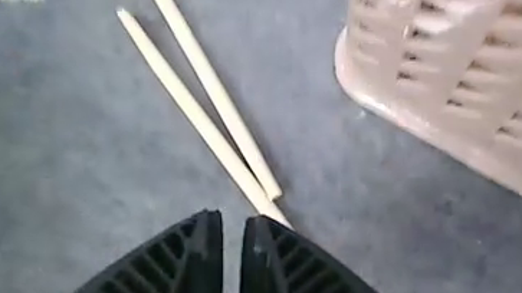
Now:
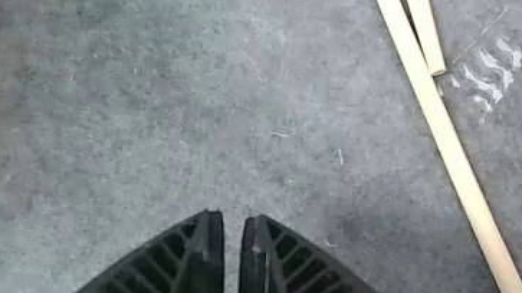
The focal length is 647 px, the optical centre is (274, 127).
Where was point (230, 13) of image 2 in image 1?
[105, 196]
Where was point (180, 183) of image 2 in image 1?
out of view
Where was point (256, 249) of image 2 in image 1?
on the gripper
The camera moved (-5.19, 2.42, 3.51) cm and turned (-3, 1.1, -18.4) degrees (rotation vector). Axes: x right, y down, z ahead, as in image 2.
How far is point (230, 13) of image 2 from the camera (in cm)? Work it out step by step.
Match in image 1: (105, 196)
Lens distortion: small
Without the rotation = (105, 196) rotated by (3, -1.1, 18.4) degrees = (84, 104)
Shift in x = 84 - 230 = -146 px
Pixels from centre = 84 - 274 = -190 px
Depth = (focal length · move right - pixels from centre · move ahead) / shift = (647 · (-5.19) - (-190) · 3.51) / (-146) = (-3357.93 - (-666.9)) / (-146) = -2691.03 / (-146) = 18.4 cm
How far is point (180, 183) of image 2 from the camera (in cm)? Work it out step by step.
Match in image 1: out of view, so can't triangulate
Estimated depth ≈ 17.2 cm
